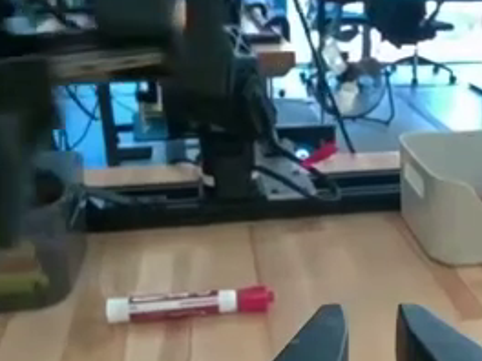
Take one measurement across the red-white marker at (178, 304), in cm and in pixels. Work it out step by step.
Physical span ≈ 12.0 cm
Edges: (106, 310), (273, 297)
Apparent span = sqrt((273 - 106)^2 + (310 - 297)^2) = 168 px
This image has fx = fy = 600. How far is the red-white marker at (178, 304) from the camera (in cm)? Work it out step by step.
Distance = focal length * physical span / apparent span = 600 * 12.0 / 168 = 42.9 cm
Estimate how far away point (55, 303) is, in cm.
45.5
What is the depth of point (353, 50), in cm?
385.4
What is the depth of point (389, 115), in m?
3.708
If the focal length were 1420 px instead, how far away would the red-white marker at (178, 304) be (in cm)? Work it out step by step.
Distance = focal length * physical span / apparent span = 1420 * 12.0 / 168 = 101.4 cm
